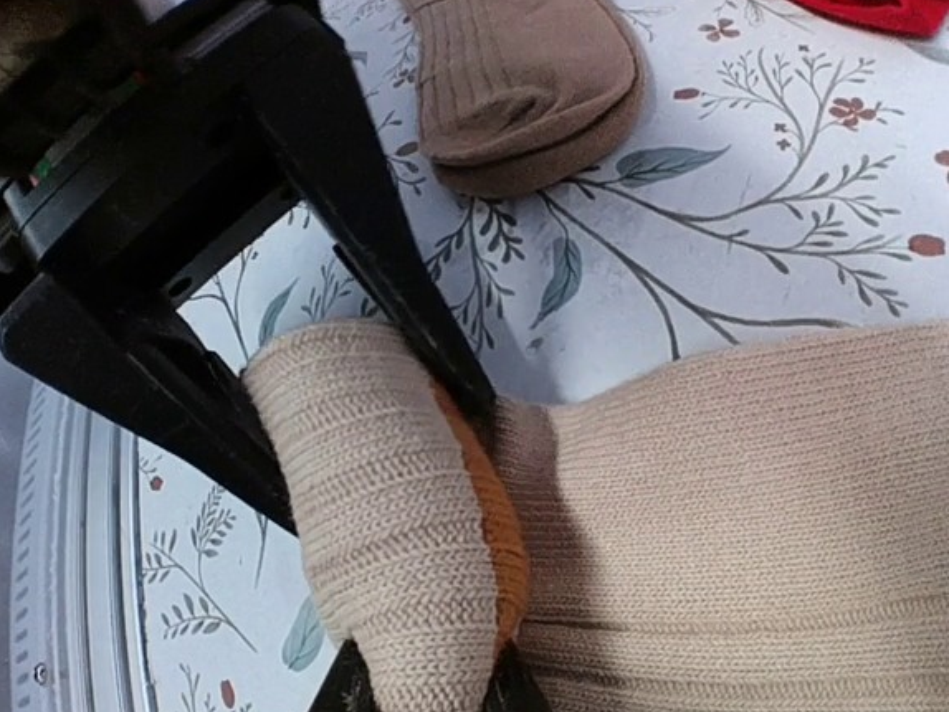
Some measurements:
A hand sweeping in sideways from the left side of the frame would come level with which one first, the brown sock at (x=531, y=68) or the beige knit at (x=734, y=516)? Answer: the brown sock
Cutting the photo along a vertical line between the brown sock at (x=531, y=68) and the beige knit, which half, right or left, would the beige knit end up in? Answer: right
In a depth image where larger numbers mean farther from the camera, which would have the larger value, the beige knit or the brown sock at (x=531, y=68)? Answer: the brown sock
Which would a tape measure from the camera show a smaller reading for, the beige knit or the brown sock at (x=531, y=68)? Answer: the beige knit
